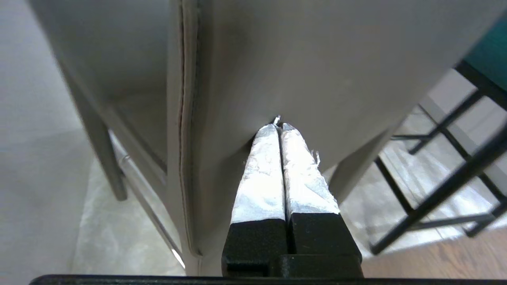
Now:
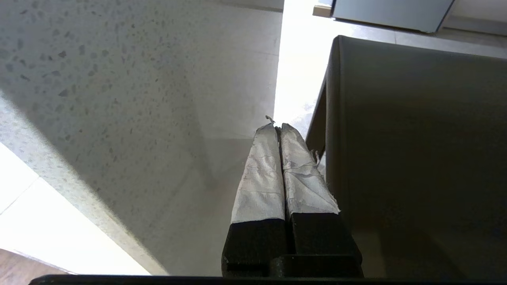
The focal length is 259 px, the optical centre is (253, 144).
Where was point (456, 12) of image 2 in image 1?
out of view
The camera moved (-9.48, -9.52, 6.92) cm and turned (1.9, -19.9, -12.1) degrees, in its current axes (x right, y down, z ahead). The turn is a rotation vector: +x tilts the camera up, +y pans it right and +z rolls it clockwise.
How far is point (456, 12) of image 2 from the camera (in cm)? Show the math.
Same point in image 1: out of view, so can't triangulate
Depth by eye ≈ 160.6 cm
